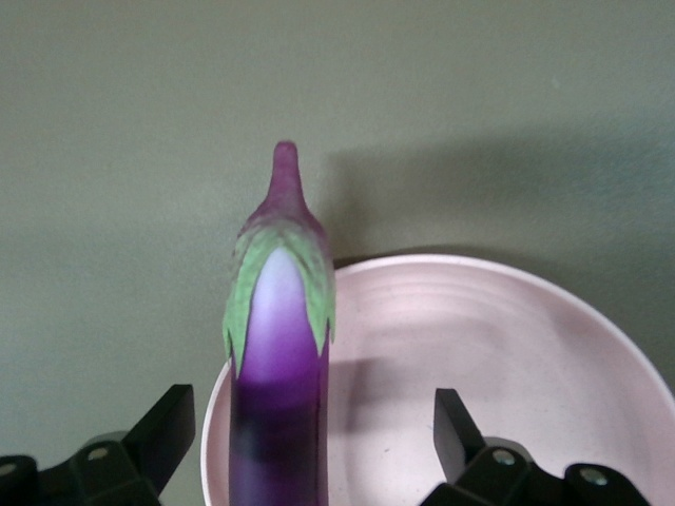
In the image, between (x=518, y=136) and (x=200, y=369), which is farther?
(x=200, y=369)

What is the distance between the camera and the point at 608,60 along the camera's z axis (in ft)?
0.53

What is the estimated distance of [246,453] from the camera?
13.4 cm

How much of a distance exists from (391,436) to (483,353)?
5.8cm

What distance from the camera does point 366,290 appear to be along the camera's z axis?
174 millimetres

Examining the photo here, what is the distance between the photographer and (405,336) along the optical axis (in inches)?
7.11

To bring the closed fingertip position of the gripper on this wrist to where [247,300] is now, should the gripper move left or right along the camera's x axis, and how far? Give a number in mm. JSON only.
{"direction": "left", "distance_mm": 19}

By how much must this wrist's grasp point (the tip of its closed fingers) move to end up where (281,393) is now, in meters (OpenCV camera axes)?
(-0.009, -0.018, -0.032)

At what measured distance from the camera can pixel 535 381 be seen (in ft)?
0.57

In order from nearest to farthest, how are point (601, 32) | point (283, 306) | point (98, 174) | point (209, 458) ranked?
point (283, 306) → point (601, 32) → point (209, 458) → point (98, 174)

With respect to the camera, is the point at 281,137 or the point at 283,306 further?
the point at 281,137

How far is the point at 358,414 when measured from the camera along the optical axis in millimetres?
190

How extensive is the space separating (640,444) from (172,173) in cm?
23.5

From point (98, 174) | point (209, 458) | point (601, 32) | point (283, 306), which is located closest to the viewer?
point (283, 306)

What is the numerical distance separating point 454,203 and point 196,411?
16.5cm

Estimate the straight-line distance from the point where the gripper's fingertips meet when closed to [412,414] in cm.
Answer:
4.9

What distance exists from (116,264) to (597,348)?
223 mm

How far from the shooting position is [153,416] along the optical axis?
126mm

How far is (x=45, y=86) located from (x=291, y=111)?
0.423 ft

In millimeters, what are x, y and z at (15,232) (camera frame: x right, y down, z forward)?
(-173, -13, 215)

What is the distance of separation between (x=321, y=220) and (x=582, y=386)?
13.1 cm

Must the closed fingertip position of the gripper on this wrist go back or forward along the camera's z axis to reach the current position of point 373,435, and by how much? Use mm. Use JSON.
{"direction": "forward", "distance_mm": 25}

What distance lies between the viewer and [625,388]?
0.522 ft

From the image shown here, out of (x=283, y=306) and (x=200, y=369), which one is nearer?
(x=283, y=306)

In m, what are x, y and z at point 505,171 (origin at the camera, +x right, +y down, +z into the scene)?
(0.070, -0.036, 0.172)

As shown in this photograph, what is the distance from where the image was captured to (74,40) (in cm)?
19.9

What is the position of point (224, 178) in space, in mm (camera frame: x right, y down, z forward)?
(-55, -37, 193)
